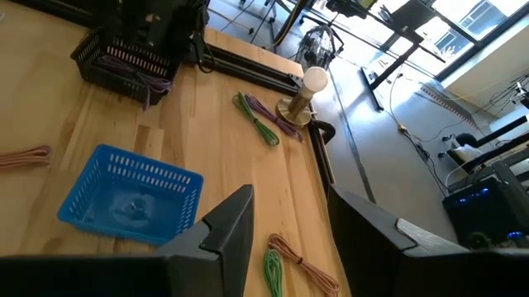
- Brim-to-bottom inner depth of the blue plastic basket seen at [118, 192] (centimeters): 5.3 cm
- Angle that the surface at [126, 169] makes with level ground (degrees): 75 deg
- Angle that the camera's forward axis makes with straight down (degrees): 46 deg
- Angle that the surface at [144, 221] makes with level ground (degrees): 2 deg
